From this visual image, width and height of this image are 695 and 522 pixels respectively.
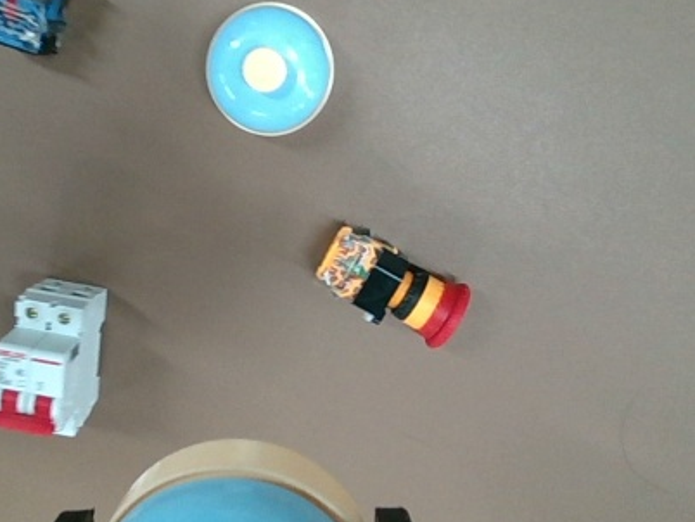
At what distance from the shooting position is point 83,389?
35.6cm

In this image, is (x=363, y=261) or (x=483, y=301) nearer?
(x=363, y=261)

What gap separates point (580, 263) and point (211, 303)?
203mm

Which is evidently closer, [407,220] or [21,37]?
[21,37]

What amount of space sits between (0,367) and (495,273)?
0.264 meters

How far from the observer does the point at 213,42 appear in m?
0.322

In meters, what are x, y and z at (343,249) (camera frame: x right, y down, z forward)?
(-0.003, -0.006, 0.345)

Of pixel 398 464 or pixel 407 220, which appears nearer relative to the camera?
pixel 407 220

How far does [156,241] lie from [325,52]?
136mm

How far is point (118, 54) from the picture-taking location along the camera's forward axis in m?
0.340

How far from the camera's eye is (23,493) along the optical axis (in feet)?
1.331

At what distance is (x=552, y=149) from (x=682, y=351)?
13.8cm

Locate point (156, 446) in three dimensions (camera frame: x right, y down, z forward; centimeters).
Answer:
(-11.8, 11.5, 39.8)

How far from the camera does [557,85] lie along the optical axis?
35.2cm

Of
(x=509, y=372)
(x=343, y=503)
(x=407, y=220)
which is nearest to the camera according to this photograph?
(x=343, y=503)

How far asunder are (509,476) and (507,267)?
13.1 cm

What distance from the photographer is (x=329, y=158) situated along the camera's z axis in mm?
357

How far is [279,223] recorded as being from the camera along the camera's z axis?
1.199ft

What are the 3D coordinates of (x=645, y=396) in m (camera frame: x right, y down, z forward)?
(0.169, 0.078, 0.397)

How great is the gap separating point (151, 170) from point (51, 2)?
0.094 metres

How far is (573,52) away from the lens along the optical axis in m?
0.348

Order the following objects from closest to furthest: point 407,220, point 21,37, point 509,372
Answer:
point 21,37, point 407,220, point 509,372

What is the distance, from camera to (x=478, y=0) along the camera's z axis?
34.0 centimetres
